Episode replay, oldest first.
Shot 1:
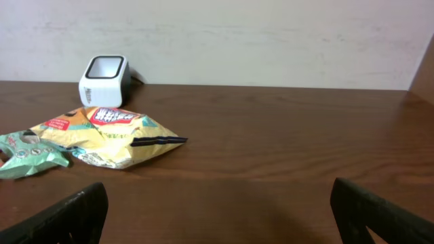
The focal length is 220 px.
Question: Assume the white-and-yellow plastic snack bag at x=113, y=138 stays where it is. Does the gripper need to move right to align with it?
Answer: no

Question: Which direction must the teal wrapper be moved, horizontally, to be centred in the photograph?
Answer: right

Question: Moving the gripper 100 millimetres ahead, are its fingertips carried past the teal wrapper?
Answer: no

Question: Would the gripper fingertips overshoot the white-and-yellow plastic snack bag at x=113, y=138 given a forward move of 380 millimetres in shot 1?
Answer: yes

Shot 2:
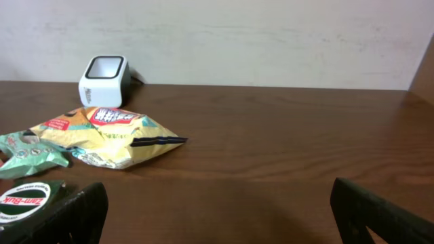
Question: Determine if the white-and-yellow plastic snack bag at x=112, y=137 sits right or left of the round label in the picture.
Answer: right

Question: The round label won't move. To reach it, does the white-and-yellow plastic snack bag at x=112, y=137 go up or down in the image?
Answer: down

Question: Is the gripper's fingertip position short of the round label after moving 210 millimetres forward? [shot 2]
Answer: no

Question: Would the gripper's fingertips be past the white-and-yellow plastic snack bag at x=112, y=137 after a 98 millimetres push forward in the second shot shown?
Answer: no

